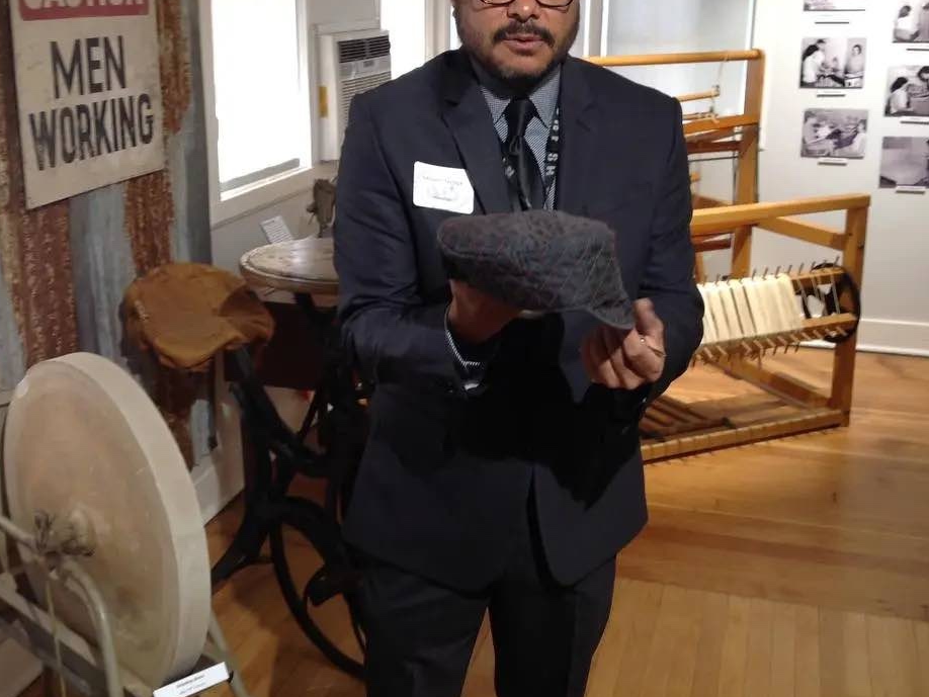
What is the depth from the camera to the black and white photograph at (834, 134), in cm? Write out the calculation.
Edge pixels: (801, 135), (866, 135)
Real span parallel to the image plane ≈ 27.2 cm
Apparent span = 866 − 801 = 65 px
Focal length ≈ 1080 px
Depth = focal length × real span ÷ apparent span = 1080 × 27.2 ÷ 65 = 451.9 cm
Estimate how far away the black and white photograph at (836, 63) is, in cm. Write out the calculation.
Edge pixels: (799, 63), (865, 63)
Real span parallel to the image plane ≈ 26.9 cm
Apparent span = 865 − 799 = 66 px
Depth = focal length × real span ÷ apparent span = 1080 × 26.9 ÷ 66 = 440.2 cm
